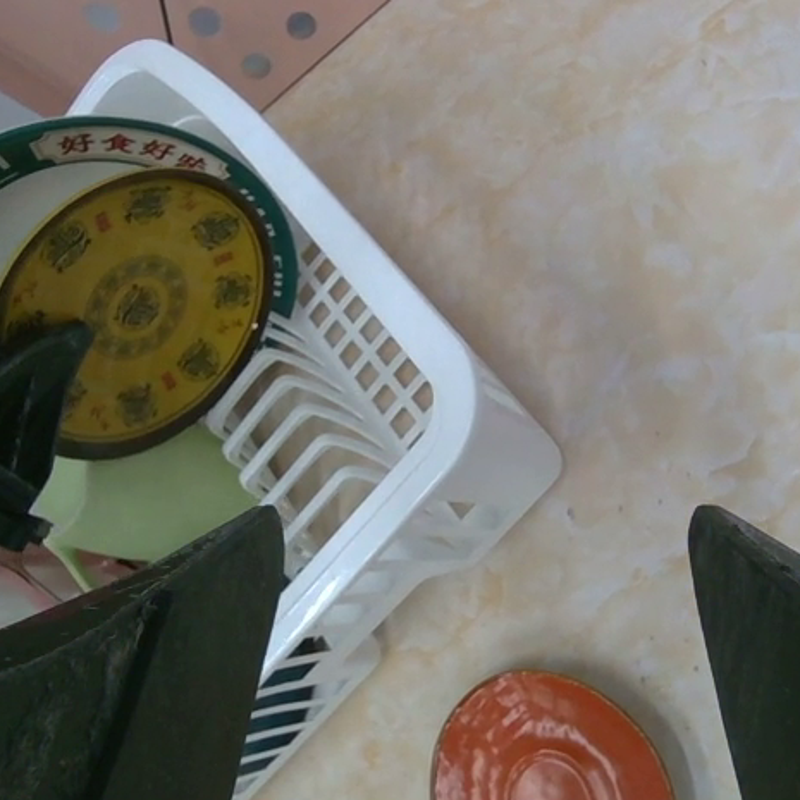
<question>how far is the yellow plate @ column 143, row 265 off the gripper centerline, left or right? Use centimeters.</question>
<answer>left: 16.7 cm</answer>
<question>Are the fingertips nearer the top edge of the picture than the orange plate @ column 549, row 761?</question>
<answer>yes</answer>
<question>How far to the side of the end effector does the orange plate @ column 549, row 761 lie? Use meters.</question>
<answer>right: 0.023 m</answer>
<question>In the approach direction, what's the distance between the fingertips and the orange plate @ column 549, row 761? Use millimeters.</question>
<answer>16 mm</answer>
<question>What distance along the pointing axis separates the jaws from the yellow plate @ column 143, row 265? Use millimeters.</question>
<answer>200 mm</answer>
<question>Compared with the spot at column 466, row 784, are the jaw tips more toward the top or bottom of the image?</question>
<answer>top</answer>
